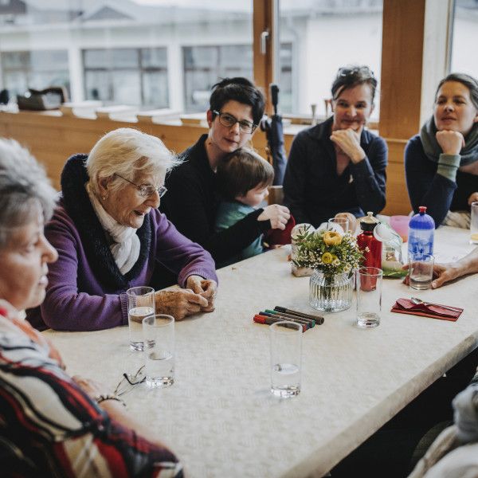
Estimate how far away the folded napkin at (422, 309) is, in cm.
165.3
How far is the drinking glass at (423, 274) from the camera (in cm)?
184.5
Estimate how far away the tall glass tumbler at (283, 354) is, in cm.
124.2
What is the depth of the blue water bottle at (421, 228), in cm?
198.9
